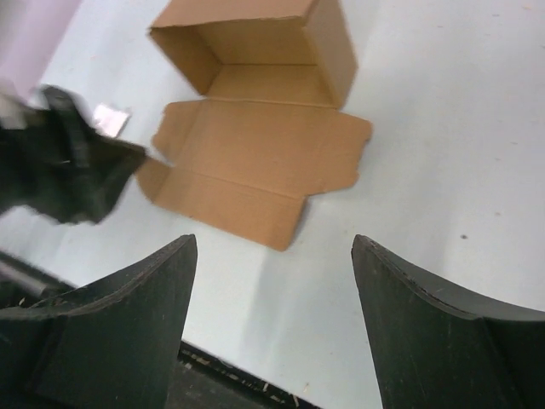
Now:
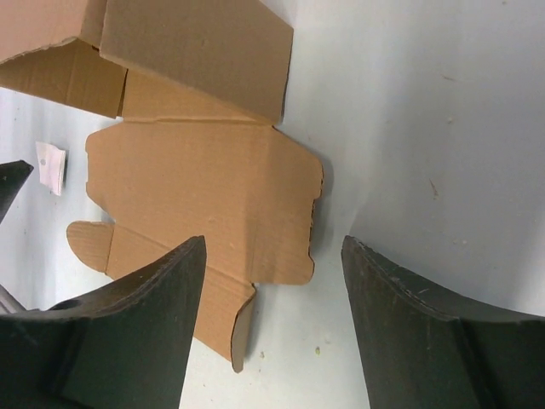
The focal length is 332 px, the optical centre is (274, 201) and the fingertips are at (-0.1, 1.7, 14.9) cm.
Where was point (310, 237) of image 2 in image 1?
[358, 160]
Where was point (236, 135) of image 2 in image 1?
[308, 113]
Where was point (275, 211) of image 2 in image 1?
[333, 151]
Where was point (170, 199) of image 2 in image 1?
[239, 149]
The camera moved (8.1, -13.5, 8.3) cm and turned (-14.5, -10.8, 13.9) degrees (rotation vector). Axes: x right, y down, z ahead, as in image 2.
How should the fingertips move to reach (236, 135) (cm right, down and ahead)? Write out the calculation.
In image 1: (308, 113)
Lens distortion: small
With the camera's turn undone = (308, 113) rotated by (14.5, 10.8, -13.9) degrees = (343, -5)
Parallax in y = -5 - 135 = -140 px
Pixels from centre = -5 - 201 = -206 px
Depth = (focal length * move down - pixels from centre * move ahead) / parallax = (332 * (-13.5) - (-206) * 8.3) / (-140) = (-4482 - (-1709.8)) / (-140) = -2772.2 / (-140) = 19.8 cm
Right of the camera = (x - centre x) * depth / focal length = (236 - 274) * 19.8 / 332 = -2.3 cm
Down from the camera = (y - centre y) * depth / focal length = (135 - 201) * 19.8 / 332 = -3.9 cm
Offset = (right, down, depth) - fingertips = (-2.3, -3.9, 19.8) - (-0.1, 1.7, 14.9) = (-2.2, -5.6, 4.9) cm
Between the fingers? no
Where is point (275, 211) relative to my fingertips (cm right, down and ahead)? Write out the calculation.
In image 1: (333, 151)
Lens distortion: small
With the camera's turn undone = (333, 151) rotated by (14.5, 10.8, -13.9) degrees = (381, 32)
Parallax in y = 32 - 211 = -179 px
Pixels from centre = 32 - 201 = -169 px
Depth = (focal length * move down - pixels from centre * move ahead) / parallax = (332 * (-13.5) - (-169) * 8.3) / (-179) = (-4482 - (-1402.7)) / (-179) = -3079.3 / (-179) = 17.2 cm
Right of the camera = (x - centre x) * depth / focal length = (275 - 274) * 17.2 / 332 = 0.1 cm
Down from the camera = (y - centre y) * depth / focal length = (211 - 201) * 17.2 / 332 = 0.5 cm
Offset = (right, down, depth) - fingertips = (0.1, 0.5, 17.2) - (-0.1, 1.7, 14.9) = (0.2, -1.2, 2.3) cm
Between the fingers? no
